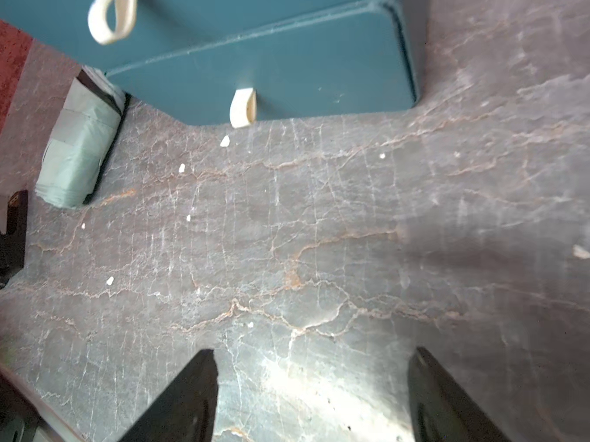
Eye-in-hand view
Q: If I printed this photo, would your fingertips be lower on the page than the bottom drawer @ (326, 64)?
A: Yes.
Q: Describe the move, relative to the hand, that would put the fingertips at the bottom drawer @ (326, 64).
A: 0.007 m to the right, then 0.079 m up, then 0.086 m forward.
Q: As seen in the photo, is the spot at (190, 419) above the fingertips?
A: No.
